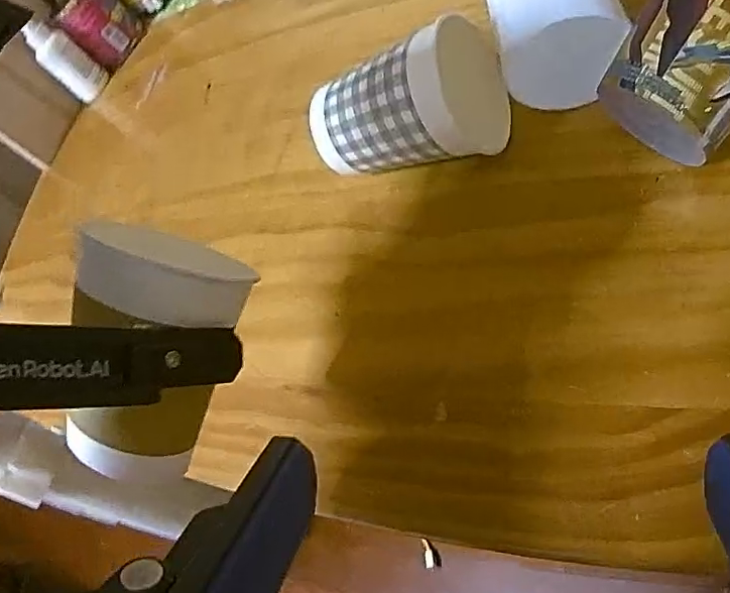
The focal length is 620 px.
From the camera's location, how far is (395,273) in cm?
30.7

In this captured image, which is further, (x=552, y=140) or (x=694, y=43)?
(x=552, y=140)

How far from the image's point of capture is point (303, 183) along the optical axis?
0.374 meters

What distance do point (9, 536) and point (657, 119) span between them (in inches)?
87.64

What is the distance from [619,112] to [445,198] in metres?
0.099

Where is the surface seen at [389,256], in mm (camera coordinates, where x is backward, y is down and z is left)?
(-314, -20, -12)

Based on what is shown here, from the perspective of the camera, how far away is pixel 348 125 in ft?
0.977

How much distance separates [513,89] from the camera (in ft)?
0.923

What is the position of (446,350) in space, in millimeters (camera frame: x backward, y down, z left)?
(-275, 24, -36)

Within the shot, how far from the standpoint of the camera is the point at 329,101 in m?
0.305

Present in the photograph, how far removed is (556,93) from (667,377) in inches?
5.85

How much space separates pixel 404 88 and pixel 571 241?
0.102 m

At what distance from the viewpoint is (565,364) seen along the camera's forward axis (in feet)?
0.794

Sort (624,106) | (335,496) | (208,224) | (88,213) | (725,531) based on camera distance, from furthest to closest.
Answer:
1. (88,213)
2. (208,224)
3. (335,496)
4. (624,106)
5. (725,531)

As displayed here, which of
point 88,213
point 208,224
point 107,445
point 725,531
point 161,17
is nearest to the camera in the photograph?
point 725,531

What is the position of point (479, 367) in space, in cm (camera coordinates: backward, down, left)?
(-26.3, 3.1, -4.9)

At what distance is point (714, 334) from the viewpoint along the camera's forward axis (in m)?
0.212

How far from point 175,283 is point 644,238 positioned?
187 millimetres

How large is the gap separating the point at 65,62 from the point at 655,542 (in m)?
0.700

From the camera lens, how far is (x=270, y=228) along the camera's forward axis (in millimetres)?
374

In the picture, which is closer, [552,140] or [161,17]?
[552,140]

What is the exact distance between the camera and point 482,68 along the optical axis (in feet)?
0.915

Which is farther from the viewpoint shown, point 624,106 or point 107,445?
point 624,106
